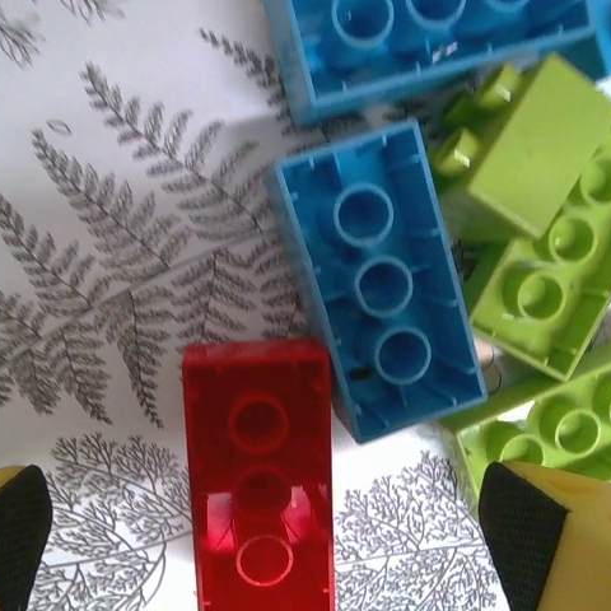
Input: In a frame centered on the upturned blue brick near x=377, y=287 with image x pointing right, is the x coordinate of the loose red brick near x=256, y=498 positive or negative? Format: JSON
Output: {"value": "negative"}
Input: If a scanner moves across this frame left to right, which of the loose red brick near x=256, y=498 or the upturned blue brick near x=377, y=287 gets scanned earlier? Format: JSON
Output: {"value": "the loose red brick"}
